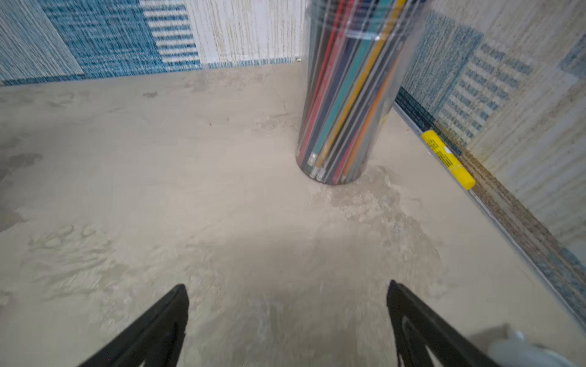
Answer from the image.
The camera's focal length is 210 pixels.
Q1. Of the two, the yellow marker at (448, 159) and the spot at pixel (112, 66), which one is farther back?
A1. the spot at pixel (112, 66)

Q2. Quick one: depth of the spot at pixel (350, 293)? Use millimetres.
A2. 168 millimeters

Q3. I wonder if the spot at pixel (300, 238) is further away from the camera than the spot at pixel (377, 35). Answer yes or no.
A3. yes

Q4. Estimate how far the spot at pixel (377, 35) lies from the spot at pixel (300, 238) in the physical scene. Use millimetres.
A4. 157 millimeters

